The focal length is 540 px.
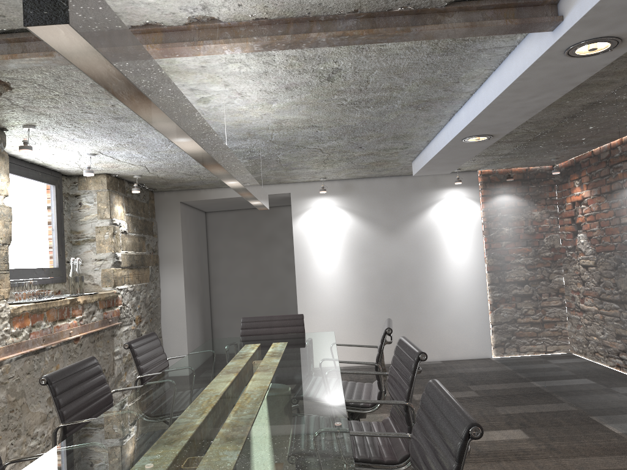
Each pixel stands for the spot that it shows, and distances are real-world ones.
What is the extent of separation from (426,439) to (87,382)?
164cm

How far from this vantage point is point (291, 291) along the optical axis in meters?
7.61

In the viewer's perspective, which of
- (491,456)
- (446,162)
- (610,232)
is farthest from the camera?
(446,162)

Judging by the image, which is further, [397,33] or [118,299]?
[118,299]

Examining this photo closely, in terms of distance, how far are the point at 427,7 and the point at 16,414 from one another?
3.17 m

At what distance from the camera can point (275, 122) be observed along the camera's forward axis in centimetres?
357

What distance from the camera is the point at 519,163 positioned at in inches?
195

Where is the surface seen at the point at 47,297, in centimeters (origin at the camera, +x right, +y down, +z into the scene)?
(-191, 45, 391)

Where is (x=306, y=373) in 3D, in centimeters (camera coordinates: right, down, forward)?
(-3, 64, 252)

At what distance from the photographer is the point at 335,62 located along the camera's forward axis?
8.33ft

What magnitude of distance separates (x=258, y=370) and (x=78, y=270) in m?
2.38

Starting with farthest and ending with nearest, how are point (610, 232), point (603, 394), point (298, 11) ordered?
point (603, 394) → point (610, 232) → point (298, 11)

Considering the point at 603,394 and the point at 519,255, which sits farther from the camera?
the point at 519,255

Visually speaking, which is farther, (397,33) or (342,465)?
(397,33)

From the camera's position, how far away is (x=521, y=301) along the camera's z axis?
5.13m

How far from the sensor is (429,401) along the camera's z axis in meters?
1.60

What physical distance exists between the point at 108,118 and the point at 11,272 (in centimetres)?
155

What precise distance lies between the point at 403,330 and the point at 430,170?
79.4 inches

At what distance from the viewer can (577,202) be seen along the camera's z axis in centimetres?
390

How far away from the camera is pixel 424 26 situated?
203 centimetres

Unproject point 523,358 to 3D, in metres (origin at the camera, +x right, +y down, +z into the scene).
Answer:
(2.00, 1.18, 5.19)

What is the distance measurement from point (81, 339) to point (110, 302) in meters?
0.65

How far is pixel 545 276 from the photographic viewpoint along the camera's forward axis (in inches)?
179
